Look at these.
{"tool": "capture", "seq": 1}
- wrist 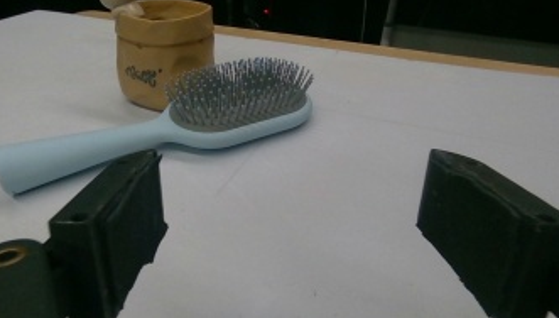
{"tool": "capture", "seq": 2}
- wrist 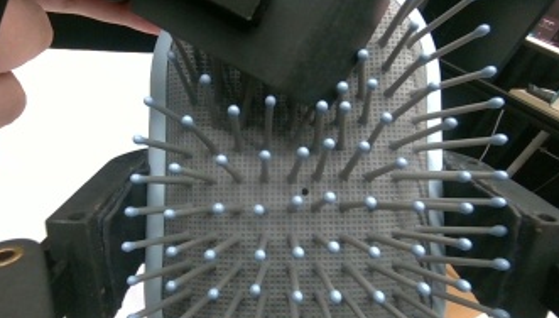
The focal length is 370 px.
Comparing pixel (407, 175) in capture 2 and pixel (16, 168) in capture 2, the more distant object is pixel (16, 168) in capture 2.
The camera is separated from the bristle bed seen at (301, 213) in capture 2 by 80 mm.
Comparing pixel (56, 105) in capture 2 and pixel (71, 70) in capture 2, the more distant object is pixel (71, 70) in capture 2.
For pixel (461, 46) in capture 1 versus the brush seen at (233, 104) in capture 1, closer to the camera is the brush seen at (233, 104) in capture 1.
